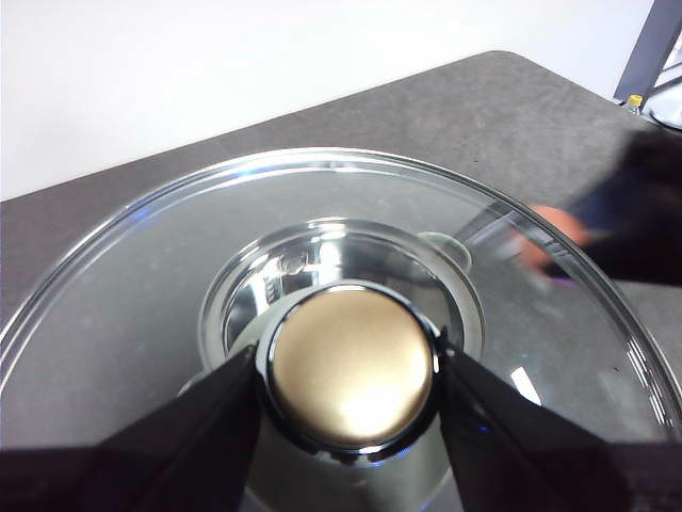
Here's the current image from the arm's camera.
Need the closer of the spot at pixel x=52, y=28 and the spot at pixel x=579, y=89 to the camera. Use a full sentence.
Measured from the camera, the closer of the spot at pixel x=52, y=28 and the spot at pixel x=579, y=89 is the spot at pixel x=52, y=28.
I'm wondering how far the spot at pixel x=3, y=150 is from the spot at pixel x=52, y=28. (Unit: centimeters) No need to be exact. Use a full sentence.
The straight-line distance between the spot at pixel x=52, y=28 and the spot at pixel x=3, y=150 is 18 centimeters.
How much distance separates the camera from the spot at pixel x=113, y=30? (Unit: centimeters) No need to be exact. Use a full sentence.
From the look of it, the spot at pixel x=113, y=30 is 64 centimeters from the camera.
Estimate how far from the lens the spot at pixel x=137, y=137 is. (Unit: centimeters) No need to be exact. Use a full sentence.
The camera sees the spot at pixel x=137, y=137 at a depth of 76 centimeters.
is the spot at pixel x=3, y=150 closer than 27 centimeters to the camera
no
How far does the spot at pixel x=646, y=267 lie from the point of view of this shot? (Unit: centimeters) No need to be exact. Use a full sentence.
The camera sees the spot at pixel x=646, y=267 at a depth of 65 centimeters.
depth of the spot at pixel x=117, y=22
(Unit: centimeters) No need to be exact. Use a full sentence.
The range from the camera to the spot at pixel x=117, y=22 is 64 centimeters.
